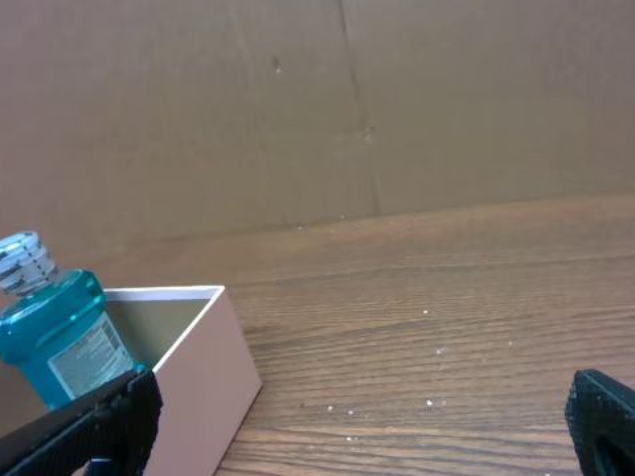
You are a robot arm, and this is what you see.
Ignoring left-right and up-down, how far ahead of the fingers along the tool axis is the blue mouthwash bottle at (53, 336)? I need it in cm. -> 16.2 centimetres.
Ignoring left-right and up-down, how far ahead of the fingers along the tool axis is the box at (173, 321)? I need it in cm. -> 21.9 centimetres.
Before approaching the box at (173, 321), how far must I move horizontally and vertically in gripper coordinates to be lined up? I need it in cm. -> Left by 15.3 centimetres, down by 14.0 centimetres.
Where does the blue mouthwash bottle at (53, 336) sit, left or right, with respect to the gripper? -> Left.
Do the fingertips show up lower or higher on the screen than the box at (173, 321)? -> Lower.
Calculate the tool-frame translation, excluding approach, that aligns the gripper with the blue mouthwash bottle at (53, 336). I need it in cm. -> Left by 20.8 centimetres, down by 11.2 centimetres.
